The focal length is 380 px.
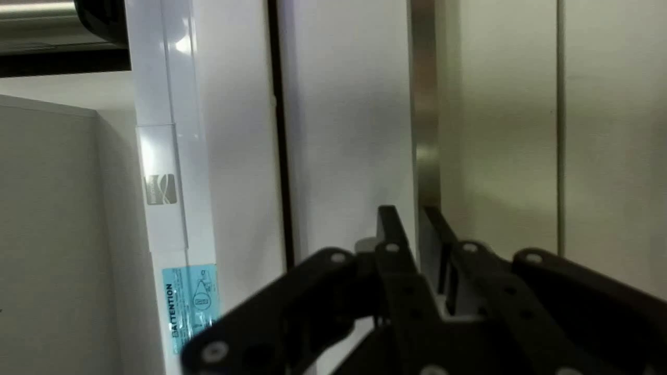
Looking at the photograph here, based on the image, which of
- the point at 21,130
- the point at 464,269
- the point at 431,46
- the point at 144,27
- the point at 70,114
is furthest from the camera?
the point at 70,114

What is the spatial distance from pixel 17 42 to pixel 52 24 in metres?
0.12

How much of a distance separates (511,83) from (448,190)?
0.07m

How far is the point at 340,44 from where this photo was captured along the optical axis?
20.6 centimetres

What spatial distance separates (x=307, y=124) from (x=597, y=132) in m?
0.16

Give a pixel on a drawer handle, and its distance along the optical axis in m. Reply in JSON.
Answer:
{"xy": [424, 129], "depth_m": 0.199}

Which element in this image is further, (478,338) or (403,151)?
(403,151)

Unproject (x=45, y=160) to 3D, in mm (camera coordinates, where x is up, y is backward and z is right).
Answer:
(49, -678, -516)

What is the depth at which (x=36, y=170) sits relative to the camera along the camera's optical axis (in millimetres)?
657

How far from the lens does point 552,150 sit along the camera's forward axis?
210 mm

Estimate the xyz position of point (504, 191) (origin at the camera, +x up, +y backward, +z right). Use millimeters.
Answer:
(-2, -213, 93)

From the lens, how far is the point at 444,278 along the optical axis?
0.13 m

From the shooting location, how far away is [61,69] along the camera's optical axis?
2.655 ft

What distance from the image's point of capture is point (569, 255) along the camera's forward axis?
21.5cm

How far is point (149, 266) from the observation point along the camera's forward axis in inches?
33.23

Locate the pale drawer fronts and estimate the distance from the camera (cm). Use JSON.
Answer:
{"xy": [500, 125], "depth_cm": 20.9}

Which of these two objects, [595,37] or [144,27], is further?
[144,27]

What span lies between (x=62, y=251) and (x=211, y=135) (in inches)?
27.25

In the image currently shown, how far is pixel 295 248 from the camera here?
0.22 metres
